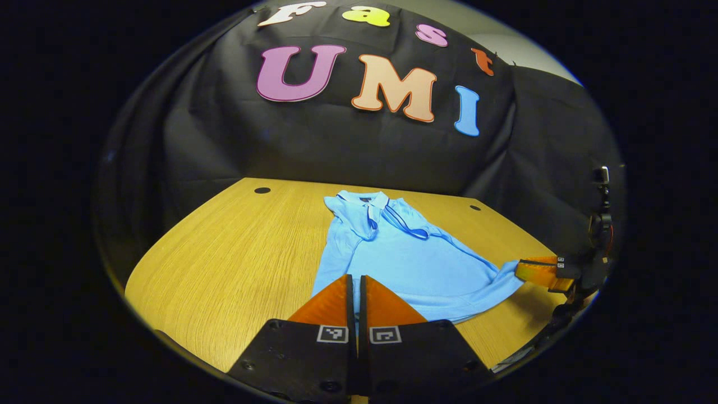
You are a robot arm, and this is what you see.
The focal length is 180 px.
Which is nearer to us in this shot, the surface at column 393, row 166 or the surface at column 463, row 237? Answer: the surface at column 463, row 237
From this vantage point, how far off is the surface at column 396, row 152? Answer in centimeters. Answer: about 65.6 centimeters
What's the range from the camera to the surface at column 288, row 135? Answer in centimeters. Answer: about 56.4 centimeters
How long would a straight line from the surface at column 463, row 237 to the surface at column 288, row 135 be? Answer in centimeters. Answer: about 66.4 centimeters
